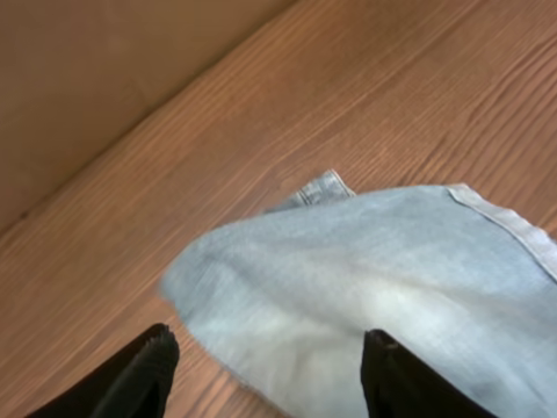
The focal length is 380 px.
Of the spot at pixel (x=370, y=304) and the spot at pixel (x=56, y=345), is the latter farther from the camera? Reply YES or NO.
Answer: YES
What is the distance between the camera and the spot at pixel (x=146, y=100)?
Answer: Roughly 0.419 m.
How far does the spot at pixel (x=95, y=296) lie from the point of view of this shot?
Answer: It's 0.363 m away.
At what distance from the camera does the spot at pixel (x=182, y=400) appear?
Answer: Approximately 0.323 m.
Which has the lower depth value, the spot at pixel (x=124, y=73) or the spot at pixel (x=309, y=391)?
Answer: The spot at pixel (x=309, y=391) is nearer the lens.
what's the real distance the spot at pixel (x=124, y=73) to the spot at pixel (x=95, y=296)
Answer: Just about 0.221 m.
